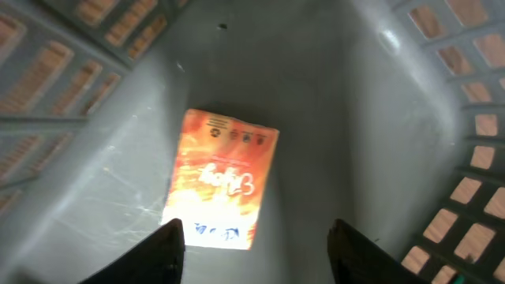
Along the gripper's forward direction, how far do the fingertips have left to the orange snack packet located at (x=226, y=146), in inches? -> 2.1 in
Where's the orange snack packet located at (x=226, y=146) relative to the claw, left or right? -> left
